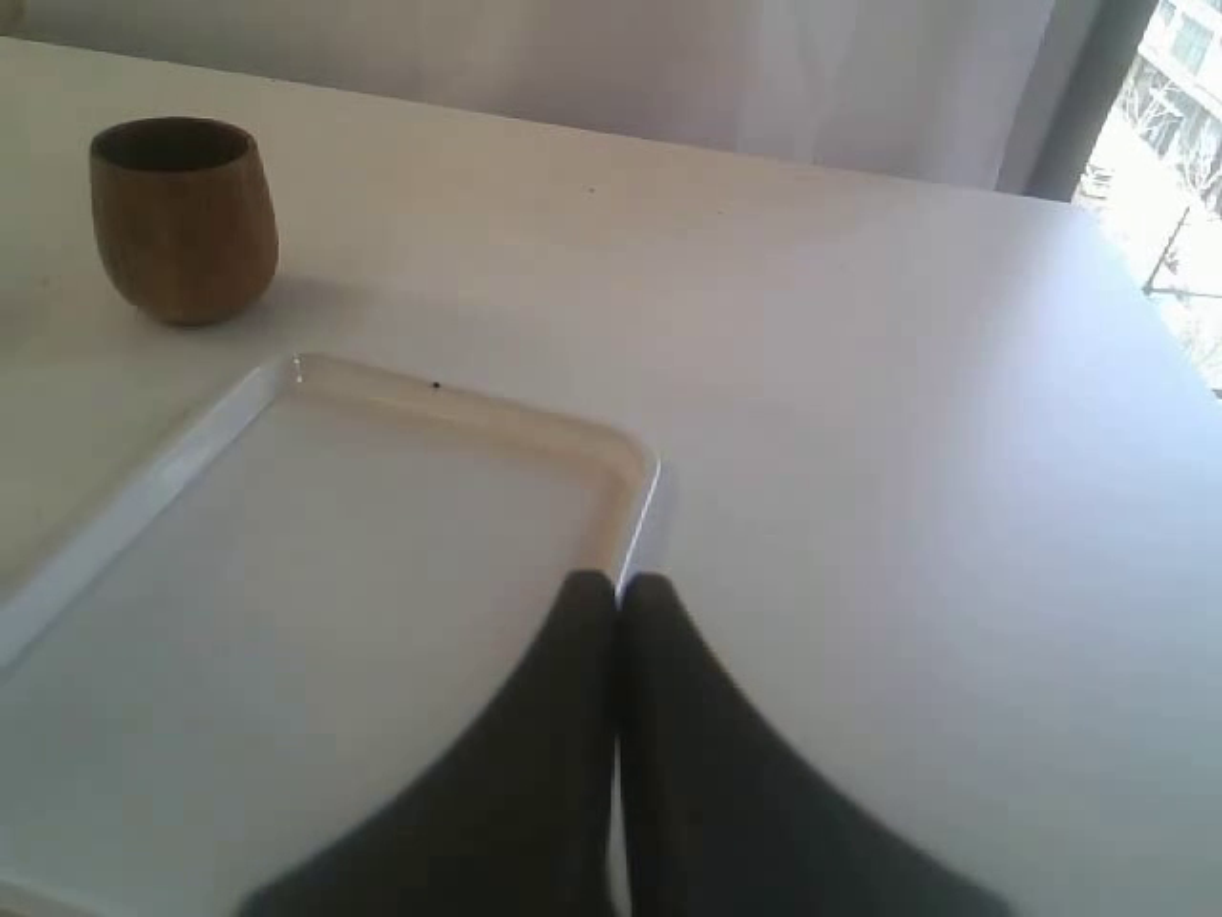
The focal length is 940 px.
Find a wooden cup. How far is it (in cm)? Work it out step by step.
Location: (184, 216)
Endpoints: (169, 117), (199, 325)
Apparent size = √((199 - 169)² + (325 - 117)²) = 210 px
True size ≈ 9.7 cm
Distance = focal length · true size / apparent size = 940 · 9.7 / 210 = 43.4 cm
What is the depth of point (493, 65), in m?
0.710
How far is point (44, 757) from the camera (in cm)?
26.2
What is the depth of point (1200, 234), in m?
1.605
